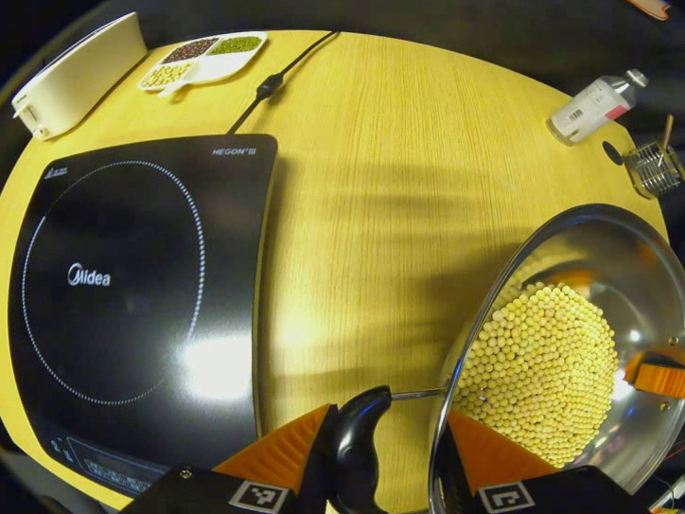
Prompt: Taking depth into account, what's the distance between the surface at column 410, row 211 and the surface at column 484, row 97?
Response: About 0.247 m.

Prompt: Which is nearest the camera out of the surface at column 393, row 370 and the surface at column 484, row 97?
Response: the surface at column 393, row 370

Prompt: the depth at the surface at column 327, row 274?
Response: I'd say 0.229 m.

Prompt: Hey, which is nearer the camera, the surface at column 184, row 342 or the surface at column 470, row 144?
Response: It looks like the surface at column 184, row 342 is nearer.

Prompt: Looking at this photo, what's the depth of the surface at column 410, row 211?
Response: Depth: 0.253 m.

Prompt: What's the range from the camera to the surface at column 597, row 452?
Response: Somewhere near 0.136 m.

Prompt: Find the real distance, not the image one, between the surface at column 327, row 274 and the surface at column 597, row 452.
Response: Close to 0.304 m.

